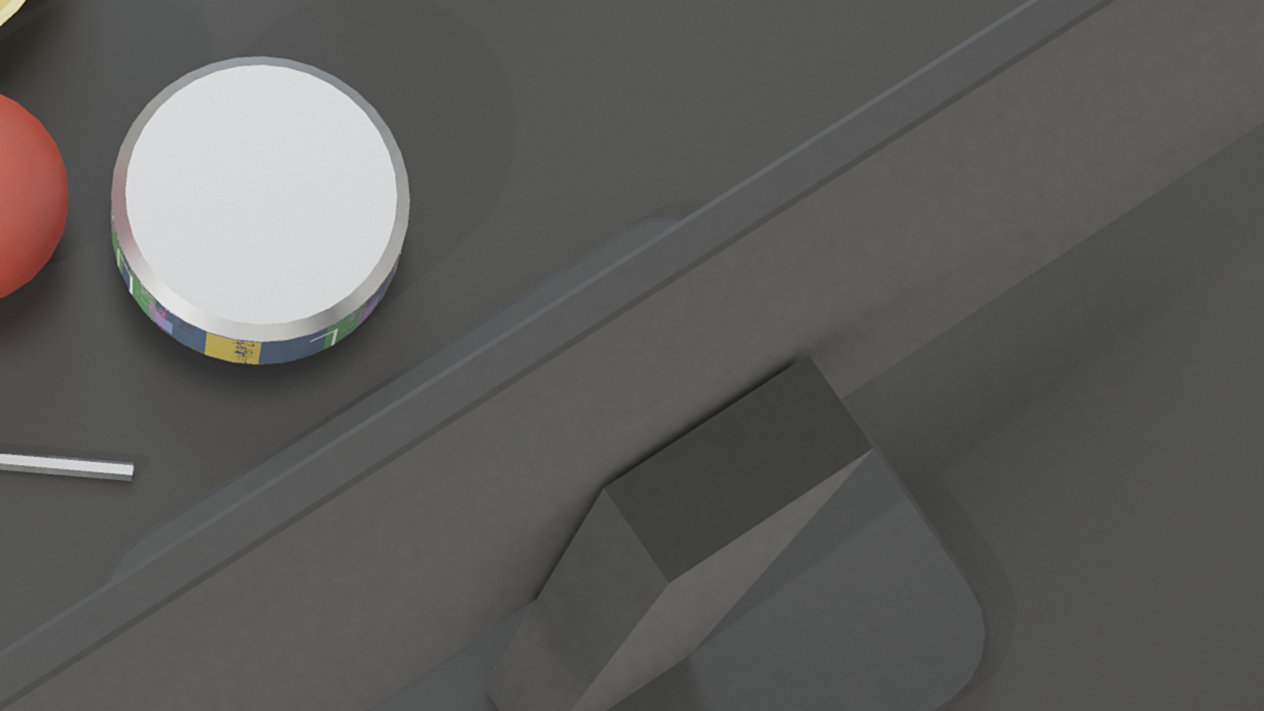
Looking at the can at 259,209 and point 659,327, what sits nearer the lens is point 659,327.
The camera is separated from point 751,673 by 42.6in.
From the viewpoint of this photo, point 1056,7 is 25.2in away.
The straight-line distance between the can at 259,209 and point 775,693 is 8.0in.
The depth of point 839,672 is 42.7in.
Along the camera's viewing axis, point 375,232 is 42.2in out.
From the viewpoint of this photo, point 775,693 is 42.6in away.
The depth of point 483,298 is 43.7in.
